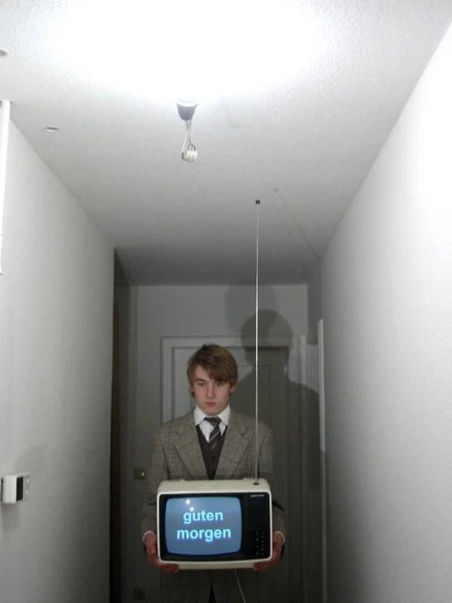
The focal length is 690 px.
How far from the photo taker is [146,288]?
4.21 meters

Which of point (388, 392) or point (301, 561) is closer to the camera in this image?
point (388, 392)

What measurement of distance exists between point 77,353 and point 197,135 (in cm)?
98

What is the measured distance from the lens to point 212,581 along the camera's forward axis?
235cm

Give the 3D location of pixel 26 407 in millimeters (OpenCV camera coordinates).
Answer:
(-539, 287, 1857)

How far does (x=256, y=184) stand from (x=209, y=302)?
1.98 metres

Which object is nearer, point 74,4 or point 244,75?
point 74,4

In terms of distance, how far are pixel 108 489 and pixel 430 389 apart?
6.19 feet

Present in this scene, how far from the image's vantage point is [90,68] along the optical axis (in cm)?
148

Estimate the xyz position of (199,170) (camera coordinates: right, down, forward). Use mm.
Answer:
(-83, -407, 2143)

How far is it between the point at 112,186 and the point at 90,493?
116 cm

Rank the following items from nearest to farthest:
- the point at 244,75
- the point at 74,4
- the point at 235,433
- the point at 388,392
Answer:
the point at 74,4
the point at 244,75
the point at 388,392
the point at 235,433

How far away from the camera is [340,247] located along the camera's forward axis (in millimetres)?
2727

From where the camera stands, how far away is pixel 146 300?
4.20m

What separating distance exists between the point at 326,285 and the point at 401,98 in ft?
5.13

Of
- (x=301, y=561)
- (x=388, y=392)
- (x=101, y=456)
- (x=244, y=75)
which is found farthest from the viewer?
(x=301, y=561)

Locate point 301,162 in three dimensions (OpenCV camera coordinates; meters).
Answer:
(0.23, -0.42, 2.07)

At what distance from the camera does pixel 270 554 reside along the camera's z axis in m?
1.96

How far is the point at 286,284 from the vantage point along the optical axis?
4.12m

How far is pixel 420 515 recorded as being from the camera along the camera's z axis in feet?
4.96

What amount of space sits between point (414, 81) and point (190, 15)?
0.55 meters

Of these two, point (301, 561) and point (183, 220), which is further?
point (301, 561)

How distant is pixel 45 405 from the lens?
2.03 meters
